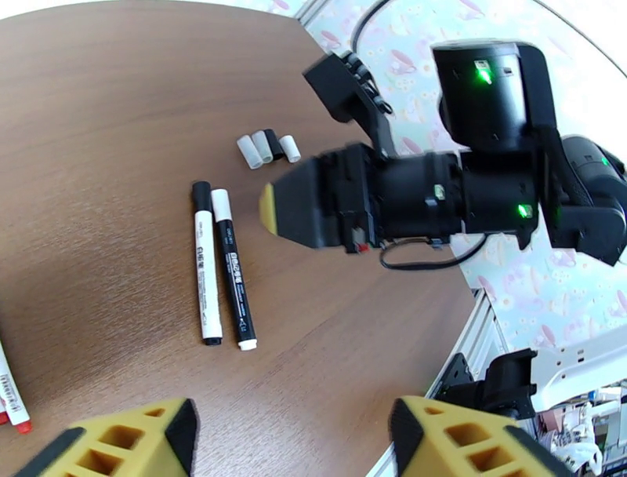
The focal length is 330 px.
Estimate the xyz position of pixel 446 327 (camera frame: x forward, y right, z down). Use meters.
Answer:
(0.456, 0.226, 0.118)

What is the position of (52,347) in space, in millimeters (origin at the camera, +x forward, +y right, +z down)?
(173, -173, 68)

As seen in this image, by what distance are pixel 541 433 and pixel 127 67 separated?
3.892 ft

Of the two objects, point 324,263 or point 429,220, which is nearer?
point 429,220

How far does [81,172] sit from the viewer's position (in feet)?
0.76

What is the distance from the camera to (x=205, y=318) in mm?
243

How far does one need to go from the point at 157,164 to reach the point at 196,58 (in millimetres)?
192

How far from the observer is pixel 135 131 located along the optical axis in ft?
0.91

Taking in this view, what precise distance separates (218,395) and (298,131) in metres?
0.33

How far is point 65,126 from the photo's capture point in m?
0.23

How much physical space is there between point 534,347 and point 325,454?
0.56 meters

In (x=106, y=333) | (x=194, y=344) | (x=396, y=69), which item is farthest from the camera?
(x=396, y=69)

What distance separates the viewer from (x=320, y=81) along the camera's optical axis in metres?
0.21

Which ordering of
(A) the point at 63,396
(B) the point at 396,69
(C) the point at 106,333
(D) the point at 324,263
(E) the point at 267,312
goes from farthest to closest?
(B) the point at 396,69, (D) the point at 324,263, (E) the point at 267,312, (C) the point at 106,333, (A) the point at 63,396

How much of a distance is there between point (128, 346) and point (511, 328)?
69.3 cm

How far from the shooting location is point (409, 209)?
19.5 centimetres

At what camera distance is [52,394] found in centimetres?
15.9

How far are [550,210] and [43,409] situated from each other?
1.146ft

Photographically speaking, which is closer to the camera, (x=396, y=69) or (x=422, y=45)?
(x=422, y=45)

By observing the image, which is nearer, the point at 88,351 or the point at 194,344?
the point at 88,351

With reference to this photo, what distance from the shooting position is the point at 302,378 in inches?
11.20

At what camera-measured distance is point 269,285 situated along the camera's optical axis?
303 millimetres

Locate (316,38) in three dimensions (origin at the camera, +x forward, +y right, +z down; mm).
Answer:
(664, 43, -503)
